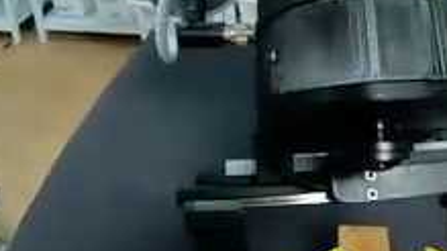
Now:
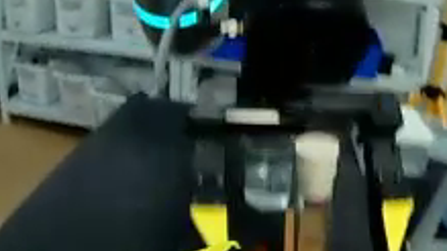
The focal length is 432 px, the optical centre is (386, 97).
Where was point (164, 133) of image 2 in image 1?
[192, 74]
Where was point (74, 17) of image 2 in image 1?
out of view
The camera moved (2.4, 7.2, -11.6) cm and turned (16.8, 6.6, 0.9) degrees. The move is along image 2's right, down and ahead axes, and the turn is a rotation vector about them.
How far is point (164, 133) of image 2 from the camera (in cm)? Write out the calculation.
Same point in image 1: (192, 74)
Lens distortion: too large to triangulate
Estimated depth ≈ 62.1 cm
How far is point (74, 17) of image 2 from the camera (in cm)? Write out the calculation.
Same point in image 1: out of view, so can't triangulate
Estimated depth ≈ 167.5 cm
